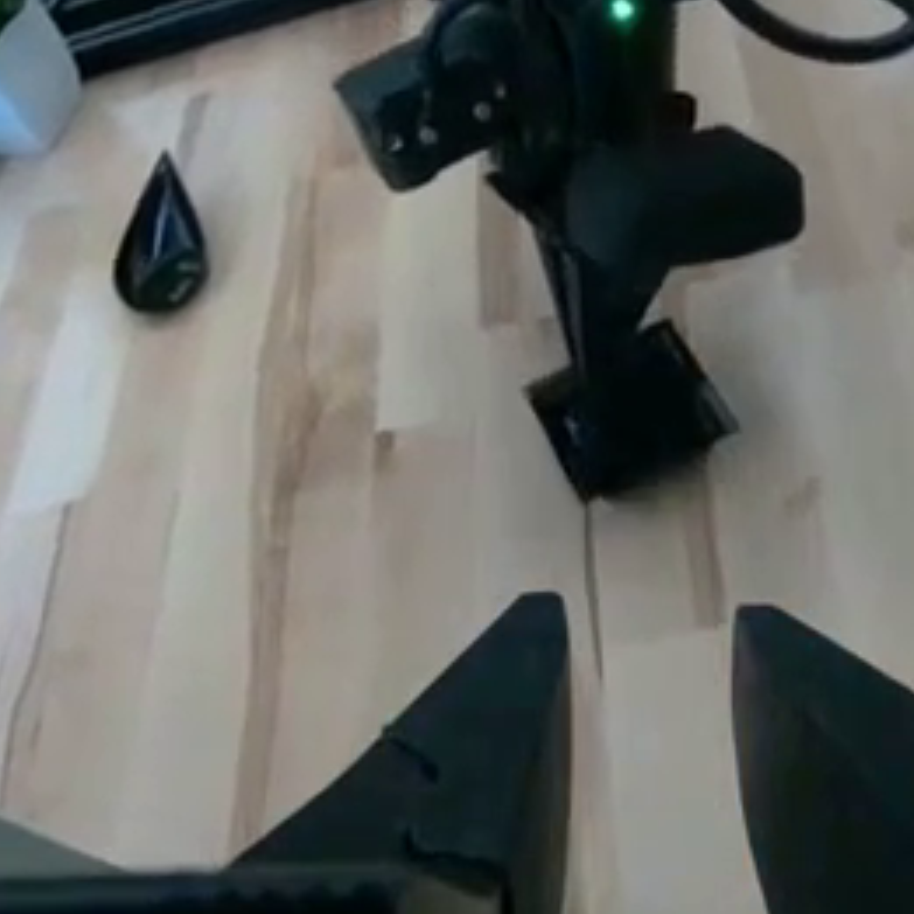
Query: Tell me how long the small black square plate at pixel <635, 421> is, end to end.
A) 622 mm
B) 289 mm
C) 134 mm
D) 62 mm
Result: D
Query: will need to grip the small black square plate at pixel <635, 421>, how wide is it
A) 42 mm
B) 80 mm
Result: A
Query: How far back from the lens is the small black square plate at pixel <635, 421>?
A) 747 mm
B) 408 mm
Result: B
